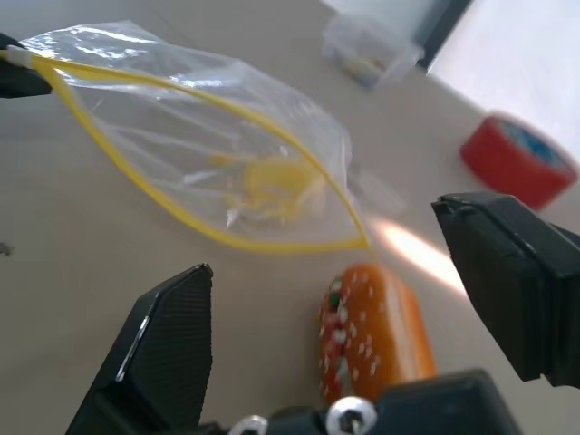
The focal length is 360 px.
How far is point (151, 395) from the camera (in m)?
0.07
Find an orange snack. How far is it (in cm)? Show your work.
Pixel: (376, 331)
Endpoints: (319, 335), (425, 328)
Size in the image = sqrt((425 - 319)^2 + (335 - 328)^2) = 106 px
Actual size: about 5.0 cm
Distance from the camera = focal length * actual size / size in the image = 360 * 5.0 / 106 = 17.0 cm
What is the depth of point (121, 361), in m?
0.07
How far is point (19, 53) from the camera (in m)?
0.16
